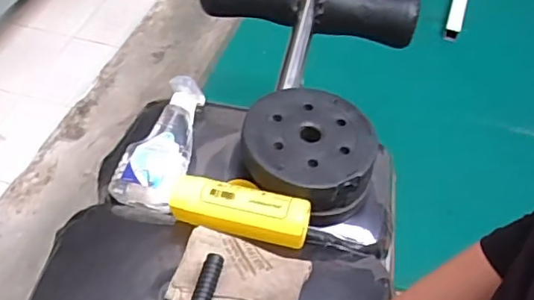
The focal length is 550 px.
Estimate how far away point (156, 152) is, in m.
0.811
